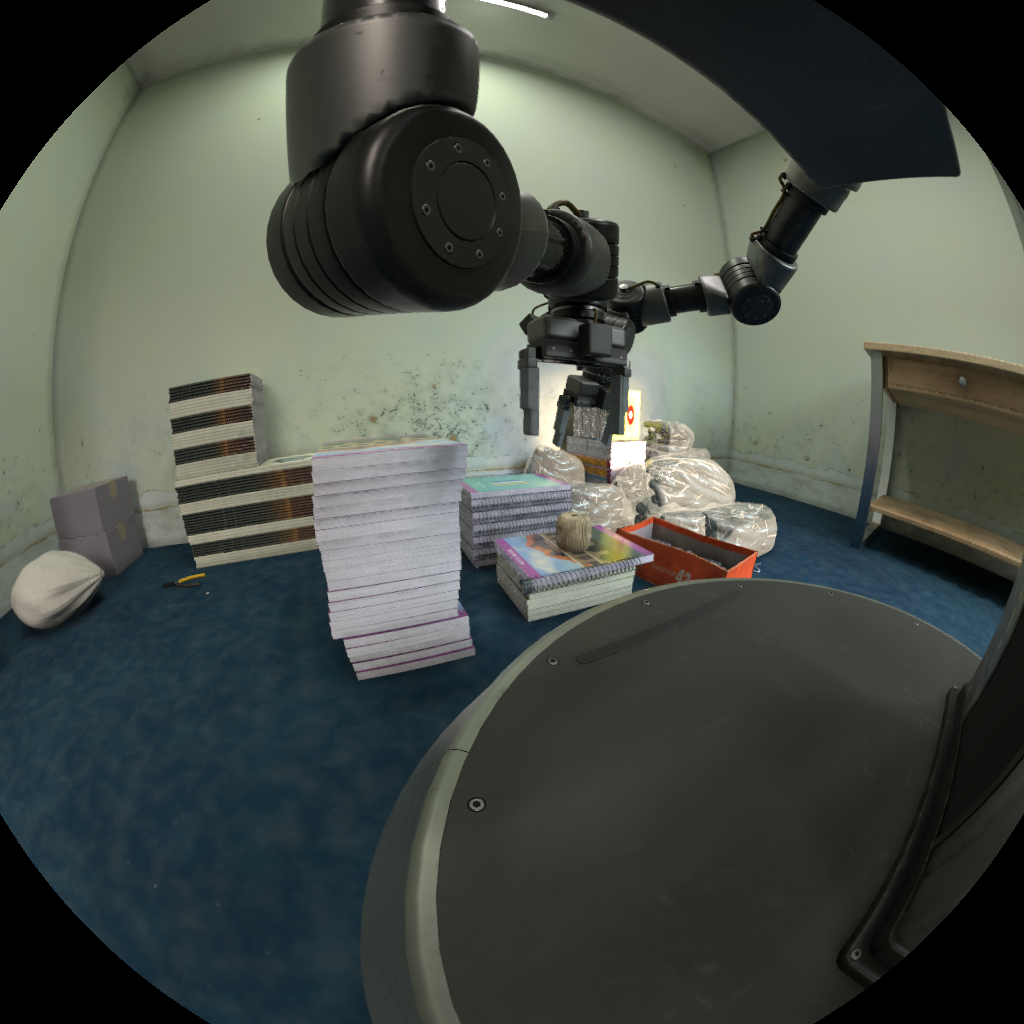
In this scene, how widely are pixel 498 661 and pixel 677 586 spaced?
37.3 centimetres

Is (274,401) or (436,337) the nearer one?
(274,401)

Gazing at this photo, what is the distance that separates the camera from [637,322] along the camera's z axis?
1.821ft

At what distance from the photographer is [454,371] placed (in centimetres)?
130.8

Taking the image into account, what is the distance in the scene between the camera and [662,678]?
194 millimetres

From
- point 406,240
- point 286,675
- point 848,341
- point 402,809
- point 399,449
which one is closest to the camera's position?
point 406,240

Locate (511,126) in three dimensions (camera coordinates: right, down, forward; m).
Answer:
(-0.002, -1.876, 1.012)

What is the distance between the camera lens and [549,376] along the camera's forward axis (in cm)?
146.8

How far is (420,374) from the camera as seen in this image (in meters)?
1.26

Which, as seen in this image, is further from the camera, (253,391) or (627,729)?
(253,391)

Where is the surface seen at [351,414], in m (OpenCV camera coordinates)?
(-0.592, -0.360, 1.199)

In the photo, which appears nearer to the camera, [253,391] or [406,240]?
[406,240]

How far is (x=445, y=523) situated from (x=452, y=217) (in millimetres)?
439

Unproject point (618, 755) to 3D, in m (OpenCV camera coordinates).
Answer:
(0.052, 0.120, 0.142)

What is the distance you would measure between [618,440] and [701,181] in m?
2.21

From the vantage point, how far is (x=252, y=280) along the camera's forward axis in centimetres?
88.4

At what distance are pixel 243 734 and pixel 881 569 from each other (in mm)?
1737

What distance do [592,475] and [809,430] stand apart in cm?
142.8

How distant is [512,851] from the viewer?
0.10m

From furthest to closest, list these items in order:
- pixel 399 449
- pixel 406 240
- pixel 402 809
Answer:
pixel 399 449 > pixel 402 809 > pixel 406 240

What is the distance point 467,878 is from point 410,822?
0.05m

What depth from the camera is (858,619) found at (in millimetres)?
210

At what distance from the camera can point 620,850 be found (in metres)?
0.09
